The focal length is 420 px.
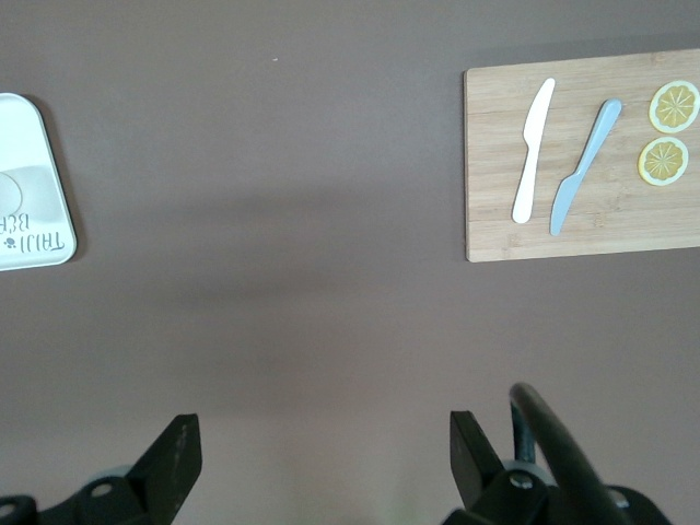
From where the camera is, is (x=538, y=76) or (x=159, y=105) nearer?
(x=538, y=76)

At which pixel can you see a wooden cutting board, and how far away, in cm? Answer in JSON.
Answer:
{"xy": [579, 154], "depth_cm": 51.7}

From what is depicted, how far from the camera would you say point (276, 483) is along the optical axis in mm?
661

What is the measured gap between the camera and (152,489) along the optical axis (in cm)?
11.4

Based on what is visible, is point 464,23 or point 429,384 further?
point 429,384

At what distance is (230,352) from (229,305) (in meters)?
0.072

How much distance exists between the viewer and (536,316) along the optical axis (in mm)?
584

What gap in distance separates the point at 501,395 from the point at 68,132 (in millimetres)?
689

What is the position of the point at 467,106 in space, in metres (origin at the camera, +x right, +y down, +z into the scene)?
(0.139, -0.191, 0.510)

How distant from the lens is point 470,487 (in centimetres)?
12.3

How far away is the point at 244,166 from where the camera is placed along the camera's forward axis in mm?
546

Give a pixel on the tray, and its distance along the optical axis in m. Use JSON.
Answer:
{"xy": [32, 142], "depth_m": 0.540}

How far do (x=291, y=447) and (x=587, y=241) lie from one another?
0.514 meters

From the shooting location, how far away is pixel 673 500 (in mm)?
652

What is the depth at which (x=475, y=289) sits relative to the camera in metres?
0.577

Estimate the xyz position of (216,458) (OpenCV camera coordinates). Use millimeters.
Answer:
(-212, 302, 652)

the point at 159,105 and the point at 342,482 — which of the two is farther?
the point at 342,482

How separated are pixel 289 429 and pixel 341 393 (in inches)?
3.98

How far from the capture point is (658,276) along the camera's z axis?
56.6cm
